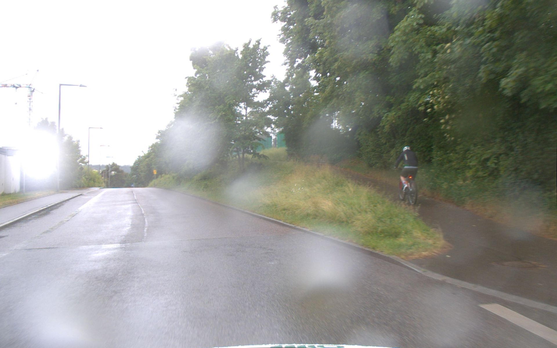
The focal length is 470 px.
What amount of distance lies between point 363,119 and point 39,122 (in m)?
43.9

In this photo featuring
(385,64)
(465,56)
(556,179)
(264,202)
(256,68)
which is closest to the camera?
(556,179)

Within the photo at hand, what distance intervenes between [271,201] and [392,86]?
21.9 feet

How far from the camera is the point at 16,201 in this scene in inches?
858

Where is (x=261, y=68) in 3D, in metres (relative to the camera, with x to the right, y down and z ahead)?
(-1.51, -6.84, 32.57)

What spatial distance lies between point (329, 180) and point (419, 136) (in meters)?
4.22

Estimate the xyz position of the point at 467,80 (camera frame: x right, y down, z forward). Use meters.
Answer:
(4.48, -2.11, 11.40)

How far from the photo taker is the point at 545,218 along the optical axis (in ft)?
32.4

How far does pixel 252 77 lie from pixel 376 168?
484 inches

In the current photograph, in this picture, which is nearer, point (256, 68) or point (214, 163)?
point (256, 68)

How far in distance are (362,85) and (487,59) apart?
8688 millimetres

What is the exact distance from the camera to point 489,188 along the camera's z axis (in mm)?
12539

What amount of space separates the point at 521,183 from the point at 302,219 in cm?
555

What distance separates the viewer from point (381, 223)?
965 cm

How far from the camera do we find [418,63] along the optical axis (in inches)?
599

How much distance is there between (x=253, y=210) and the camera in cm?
1689

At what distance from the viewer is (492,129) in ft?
40.7

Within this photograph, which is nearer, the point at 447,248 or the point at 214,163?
the point at 447,248

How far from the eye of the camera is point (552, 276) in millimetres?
6129

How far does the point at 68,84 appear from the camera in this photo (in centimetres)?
3702

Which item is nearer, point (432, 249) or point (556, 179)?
point (432, 249)

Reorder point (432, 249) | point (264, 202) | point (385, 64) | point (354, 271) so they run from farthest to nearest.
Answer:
point (385, 64), point (264, 202), point (432, 249), point (354, 271)

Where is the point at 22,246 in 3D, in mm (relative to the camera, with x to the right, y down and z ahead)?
(-5482, 1502, 9839)
